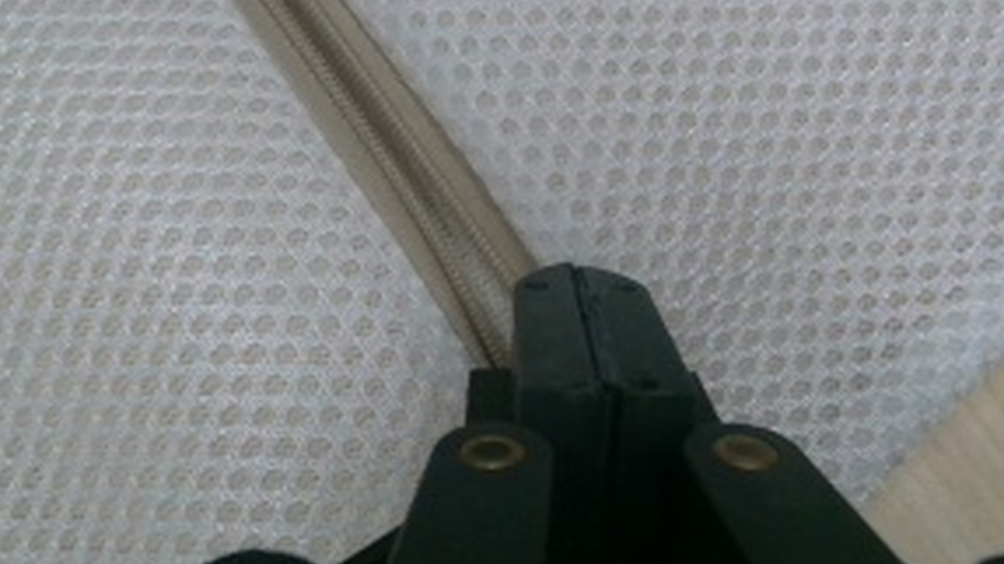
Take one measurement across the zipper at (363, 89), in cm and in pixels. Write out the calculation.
True span ~ 1.3 cm
Edge pixels: (316, 122), (397, 66)
Span in pixels = sqrt((397 - 316)**2 + (122 - 66)**2) = 98 px
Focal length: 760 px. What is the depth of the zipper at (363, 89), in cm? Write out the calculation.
Distance from the camera = focal length * true span / span in pixels = 760 * 1.3 / 98 = 10.1 cm
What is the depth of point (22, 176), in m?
0.113
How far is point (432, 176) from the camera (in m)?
0.098
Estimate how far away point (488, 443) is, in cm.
6.9
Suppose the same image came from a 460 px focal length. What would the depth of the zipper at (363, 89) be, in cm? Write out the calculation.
Distance from the camera = focal length * true span / span in pixels = 460 * 1.3 / 98 = 6.1 cm
